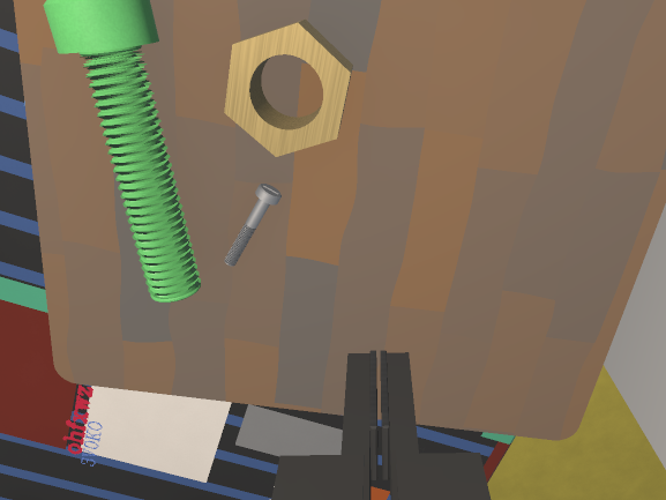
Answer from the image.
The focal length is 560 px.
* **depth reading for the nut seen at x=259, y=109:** 19.5 centimeters
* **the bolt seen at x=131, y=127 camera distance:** 19.5 centimeters
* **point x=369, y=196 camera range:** 22.2 centimeters
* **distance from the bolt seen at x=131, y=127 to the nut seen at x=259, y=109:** 4.3 centimeters
